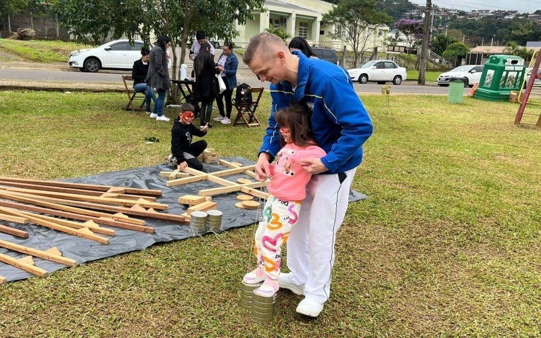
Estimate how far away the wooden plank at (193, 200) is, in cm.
503.1
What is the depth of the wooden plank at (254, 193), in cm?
551.2
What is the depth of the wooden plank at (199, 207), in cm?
484.8
